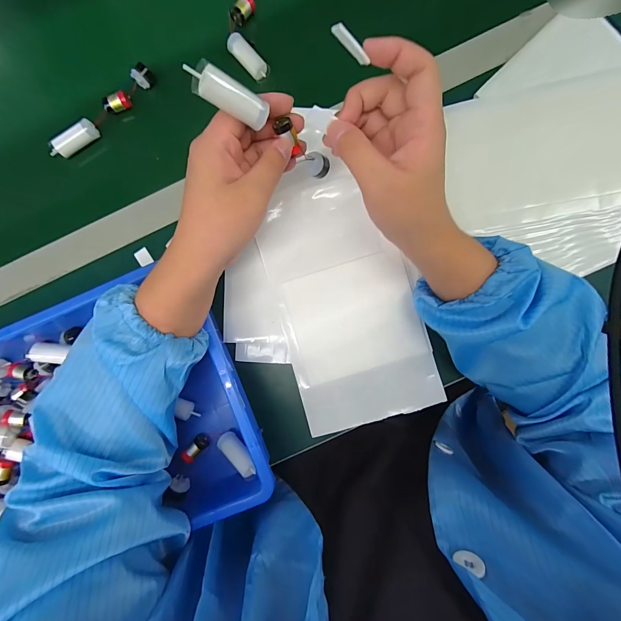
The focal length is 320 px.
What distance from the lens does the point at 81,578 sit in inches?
8.31

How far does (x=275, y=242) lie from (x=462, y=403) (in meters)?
0.376

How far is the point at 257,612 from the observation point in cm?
20.4

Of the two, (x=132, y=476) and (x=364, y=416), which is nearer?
(x=132, y=476)

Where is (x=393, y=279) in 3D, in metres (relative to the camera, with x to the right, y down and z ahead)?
(0.089, -0.034, 0.341)

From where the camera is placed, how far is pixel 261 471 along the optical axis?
28.8 cm

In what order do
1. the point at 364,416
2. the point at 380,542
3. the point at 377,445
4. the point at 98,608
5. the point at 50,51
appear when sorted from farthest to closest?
the point at 50,51, the point at 377,445, the point at 364,416, the point at 380,542, the point at 98,608

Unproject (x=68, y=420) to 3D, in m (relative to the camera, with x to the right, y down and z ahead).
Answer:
(-0.191, 0.086, 0.249)

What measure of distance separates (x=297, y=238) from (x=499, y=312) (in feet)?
0.677

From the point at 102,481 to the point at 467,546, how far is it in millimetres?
279

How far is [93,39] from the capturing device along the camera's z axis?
0.763 meters

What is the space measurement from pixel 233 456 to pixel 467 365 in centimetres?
24.8

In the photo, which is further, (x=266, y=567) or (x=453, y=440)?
(x=453, y=440)

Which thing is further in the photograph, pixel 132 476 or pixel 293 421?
pixel 293 421

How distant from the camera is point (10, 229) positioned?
2.416 ft

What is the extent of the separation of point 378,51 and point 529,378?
0.943ft

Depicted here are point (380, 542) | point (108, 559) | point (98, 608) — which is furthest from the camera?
point (380, 542)

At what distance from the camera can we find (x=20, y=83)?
0.672 meters

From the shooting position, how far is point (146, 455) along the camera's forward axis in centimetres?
27.3

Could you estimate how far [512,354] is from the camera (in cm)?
27.7

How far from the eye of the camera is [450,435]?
0.382m

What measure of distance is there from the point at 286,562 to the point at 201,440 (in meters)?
0.144

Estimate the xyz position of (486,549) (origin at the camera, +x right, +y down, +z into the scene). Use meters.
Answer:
(0.127, 0.172, 0.228)
